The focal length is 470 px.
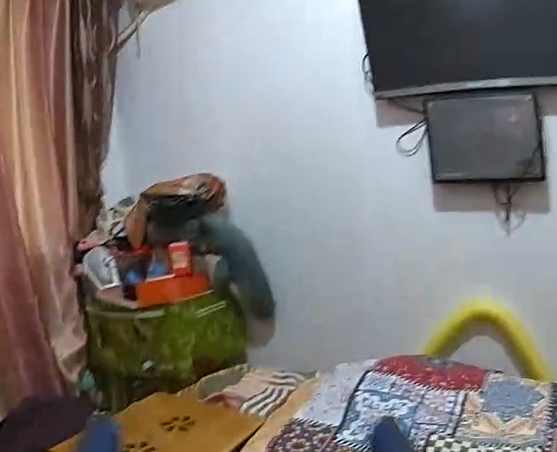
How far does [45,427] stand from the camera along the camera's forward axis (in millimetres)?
999

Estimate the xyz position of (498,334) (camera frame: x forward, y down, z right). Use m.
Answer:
(1.491, 0.350, 0.785)

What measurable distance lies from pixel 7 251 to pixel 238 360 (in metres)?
1.078

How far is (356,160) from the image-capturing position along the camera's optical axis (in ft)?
5.662

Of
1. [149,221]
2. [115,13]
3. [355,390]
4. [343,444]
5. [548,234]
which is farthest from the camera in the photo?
[115,13]

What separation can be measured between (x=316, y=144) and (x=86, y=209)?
1115 mm

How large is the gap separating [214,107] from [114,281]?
0.877 m

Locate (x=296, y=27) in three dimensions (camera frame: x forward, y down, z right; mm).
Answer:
(1781, -814, 83)

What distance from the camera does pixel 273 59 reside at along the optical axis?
1.849 metres

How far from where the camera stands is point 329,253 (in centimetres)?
181.3

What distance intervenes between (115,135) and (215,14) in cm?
82.7

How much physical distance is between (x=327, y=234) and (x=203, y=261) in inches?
19.65

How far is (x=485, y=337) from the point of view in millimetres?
1516

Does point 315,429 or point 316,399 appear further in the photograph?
point 316,399

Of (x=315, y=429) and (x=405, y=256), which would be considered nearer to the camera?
(x=315, y=429)

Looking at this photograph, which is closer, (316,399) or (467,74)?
(316,399)

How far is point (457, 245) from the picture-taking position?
1.562 metres

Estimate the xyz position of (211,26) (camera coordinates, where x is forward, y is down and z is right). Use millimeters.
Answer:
(1983, -921, -282)

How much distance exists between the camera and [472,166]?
56.72 inches

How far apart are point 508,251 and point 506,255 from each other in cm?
1.7

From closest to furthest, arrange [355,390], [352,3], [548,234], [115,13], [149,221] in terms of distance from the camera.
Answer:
[355,390] → [548,234] → [352,3] → [149,221] → [115,13]

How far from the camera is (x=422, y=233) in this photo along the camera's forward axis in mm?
1623

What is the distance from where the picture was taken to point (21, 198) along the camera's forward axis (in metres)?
1.760
